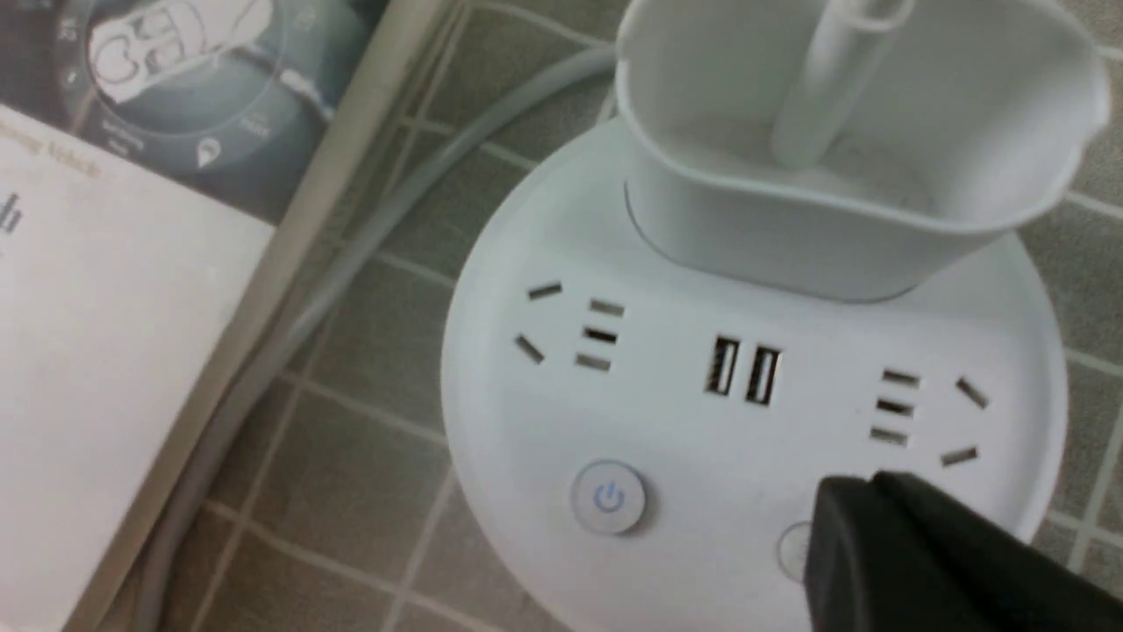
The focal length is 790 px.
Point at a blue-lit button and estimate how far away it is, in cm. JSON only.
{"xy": [608, 499], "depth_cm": 16.9}
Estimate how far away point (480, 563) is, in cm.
19.9
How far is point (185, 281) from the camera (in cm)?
18.0
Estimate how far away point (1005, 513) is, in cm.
16.6
